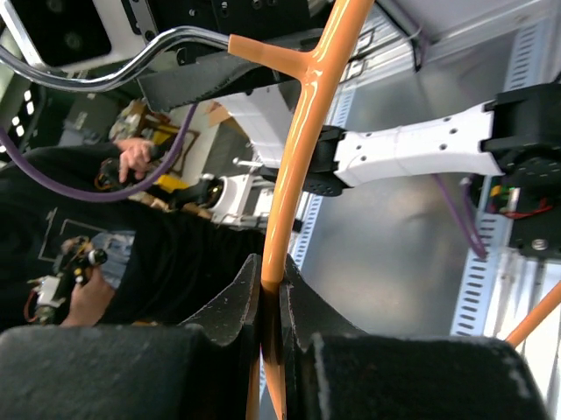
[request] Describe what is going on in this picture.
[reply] A dark gripper holds a glossy orange branching piece in front of the camera. Behind it are a white and black robot arm and a grey surface edged with perforated metal strips. At the left, a person in dark clothing has their hands on some handheld equipment.
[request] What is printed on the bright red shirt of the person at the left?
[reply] The shirt is black, not red.
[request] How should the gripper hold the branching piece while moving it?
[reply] Firmly but gently, keeping its side branch clear of obstacles.
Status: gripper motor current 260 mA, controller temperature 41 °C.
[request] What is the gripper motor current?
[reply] 260 mA
[request] Which one is closer to the lens, the surface at (x=252, y=178) or the surface at (x=472, y=295), in this image? Reply in plain English.
[reply] The surface at (x=472, y=295).
[request] When you look at this photo, can you tell me which of the two, the surface at (x=420, y=144) or the surface at (x=550, y=112), is positioned farther away from the camera that took it? Reply in plain English.
[reply] Farther: the surface at (x=420, y=144)
[request] Compute the depth of the orange rod at pixel (x=302, y=131) in camera coordinates. [centimetres] Reply in plain English.
[reply] 8.4 cm or so.
